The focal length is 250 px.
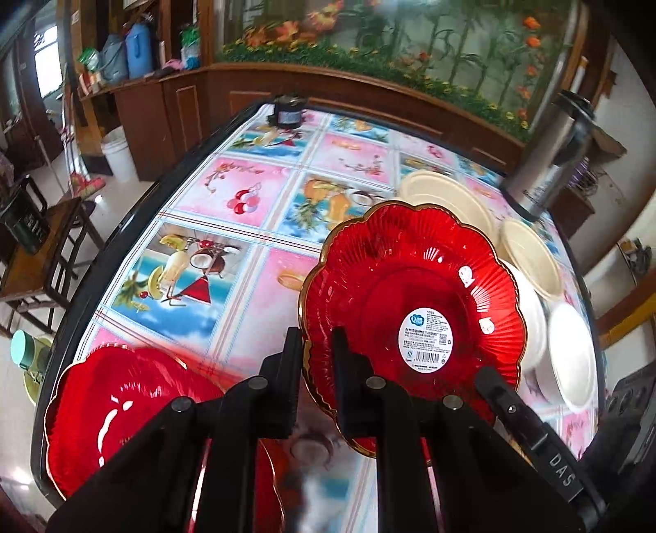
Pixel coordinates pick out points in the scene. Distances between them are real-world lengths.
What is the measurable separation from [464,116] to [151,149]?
5.626 ft

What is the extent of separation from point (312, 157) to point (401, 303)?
30.0cm

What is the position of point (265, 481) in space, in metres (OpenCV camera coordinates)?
(-0.037, 0.162, 0.138)

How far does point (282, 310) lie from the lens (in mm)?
227

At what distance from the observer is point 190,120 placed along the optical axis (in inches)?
42.99

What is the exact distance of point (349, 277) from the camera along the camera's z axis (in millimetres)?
150

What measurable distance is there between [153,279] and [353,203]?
257mm

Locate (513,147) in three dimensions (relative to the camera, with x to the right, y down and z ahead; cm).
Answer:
(103.6, -63.3, 89.9)

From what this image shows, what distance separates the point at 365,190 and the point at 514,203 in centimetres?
35.0

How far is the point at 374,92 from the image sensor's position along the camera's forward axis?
3.020 ft

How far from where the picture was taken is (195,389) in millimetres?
144

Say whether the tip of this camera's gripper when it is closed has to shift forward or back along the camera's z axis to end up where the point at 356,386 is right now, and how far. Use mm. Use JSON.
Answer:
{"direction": "back", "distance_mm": 50}

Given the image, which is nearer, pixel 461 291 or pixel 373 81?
pixel 461 291

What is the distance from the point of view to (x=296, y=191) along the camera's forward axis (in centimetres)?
32.1

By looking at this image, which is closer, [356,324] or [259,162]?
[356,324]

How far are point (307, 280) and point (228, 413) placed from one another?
0.080 meters

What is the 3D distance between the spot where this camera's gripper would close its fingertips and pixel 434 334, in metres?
0.082

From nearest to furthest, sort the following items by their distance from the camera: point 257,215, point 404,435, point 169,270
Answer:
point 404,435 < point 169,270 < point 257,215

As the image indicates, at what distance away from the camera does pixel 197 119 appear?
43.80 inches

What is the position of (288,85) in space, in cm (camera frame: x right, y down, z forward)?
(-12.6, -86.4, 95.8)

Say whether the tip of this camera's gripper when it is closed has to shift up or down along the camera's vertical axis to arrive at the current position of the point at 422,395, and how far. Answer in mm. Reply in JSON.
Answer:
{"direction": "down", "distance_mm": 44}

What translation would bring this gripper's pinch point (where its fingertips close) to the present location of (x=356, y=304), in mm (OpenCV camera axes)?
(25, -13, 21)

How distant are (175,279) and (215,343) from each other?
0.082 metres

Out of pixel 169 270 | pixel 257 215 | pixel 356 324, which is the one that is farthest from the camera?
pixel 257 215

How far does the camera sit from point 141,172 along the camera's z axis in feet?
4.345

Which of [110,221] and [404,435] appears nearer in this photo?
[404,435]

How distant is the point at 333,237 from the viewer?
0.141 meters
